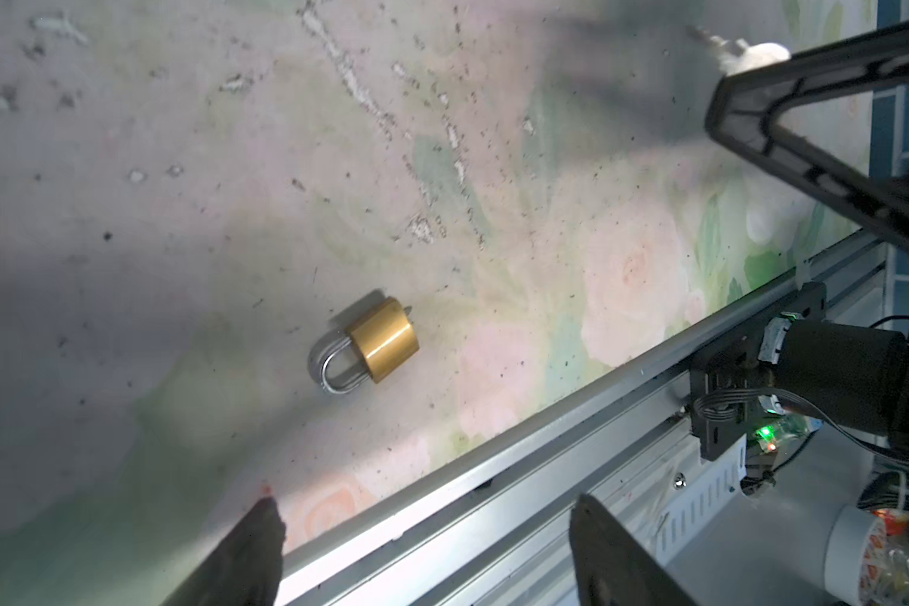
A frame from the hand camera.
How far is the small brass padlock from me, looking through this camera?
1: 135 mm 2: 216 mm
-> 1
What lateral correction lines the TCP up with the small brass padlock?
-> 11 mm to the left
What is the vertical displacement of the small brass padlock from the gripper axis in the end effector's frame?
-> 12 mm up
